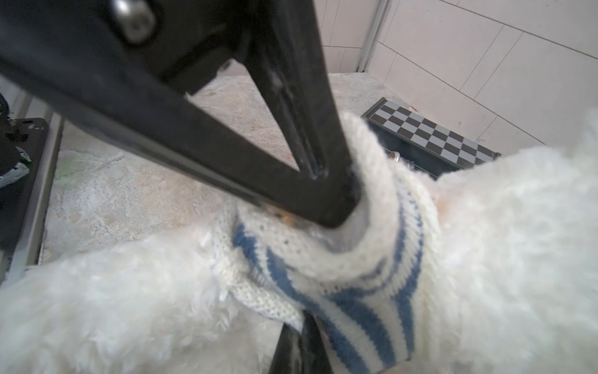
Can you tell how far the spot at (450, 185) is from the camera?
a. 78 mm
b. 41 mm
a
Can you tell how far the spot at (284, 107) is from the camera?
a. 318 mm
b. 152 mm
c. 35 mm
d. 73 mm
d
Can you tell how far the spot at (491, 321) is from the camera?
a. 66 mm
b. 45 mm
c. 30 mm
a
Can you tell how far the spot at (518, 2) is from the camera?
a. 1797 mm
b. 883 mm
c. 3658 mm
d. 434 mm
d
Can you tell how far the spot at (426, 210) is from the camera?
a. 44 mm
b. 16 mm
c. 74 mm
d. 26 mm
c
